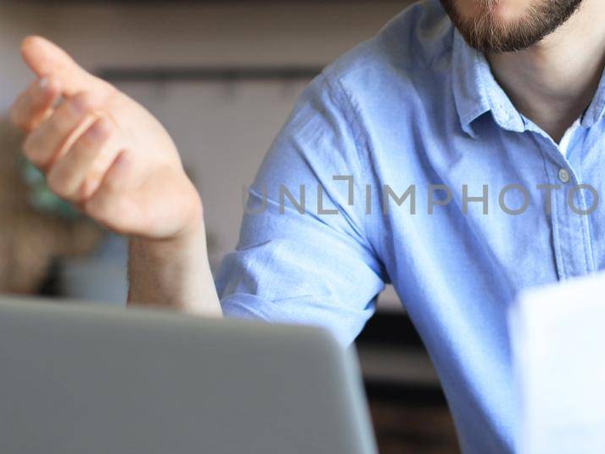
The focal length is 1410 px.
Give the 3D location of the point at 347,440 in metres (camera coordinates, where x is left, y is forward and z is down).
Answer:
(-0.02, 0.66, 0.10)

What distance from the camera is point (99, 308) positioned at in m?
0.70

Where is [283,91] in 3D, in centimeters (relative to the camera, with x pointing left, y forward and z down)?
(5, 346, -33)

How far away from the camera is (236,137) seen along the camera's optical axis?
3.54m

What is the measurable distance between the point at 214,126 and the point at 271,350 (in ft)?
9.67

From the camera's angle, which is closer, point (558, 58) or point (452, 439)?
point (558, 58)

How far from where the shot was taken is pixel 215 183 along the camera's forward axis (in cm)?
356

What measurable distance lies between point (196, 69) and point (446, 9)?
7.38ft

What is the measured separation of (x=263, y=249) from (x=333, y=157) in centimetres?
13

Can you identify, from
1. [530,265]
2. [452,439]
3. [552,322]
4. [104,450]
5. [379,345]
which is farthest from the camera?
[379,345]

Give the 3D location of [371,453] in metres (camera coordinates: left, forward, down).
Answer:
(-0.03, 0.67, 0.11)

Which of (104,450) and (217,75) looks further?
(217,75)

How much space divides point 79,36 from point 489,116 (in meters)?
2.51

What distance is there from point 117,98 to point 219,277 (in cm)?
49

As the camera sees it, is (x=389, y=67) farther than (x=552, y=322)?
Yes

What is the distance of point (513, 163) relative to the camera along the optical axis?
56.8 inches

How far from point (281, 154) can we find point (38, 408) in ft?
2.56

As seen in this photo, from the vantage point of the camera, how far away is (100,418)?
0.73 meters

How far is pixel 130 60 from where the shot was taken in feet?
12.3

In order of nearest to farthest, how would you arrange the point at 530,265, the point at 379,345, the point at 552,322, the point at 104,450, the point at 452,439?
the point at 552,322, the point at 104,450, the point at 530,265, the point at 452,439, the point at 379,345

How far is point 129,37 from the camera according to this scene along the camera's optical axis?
3.76 metres

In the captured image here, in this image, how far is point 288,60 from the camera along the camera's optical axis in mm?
3483

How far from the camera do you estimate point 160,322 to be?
689 millimetres
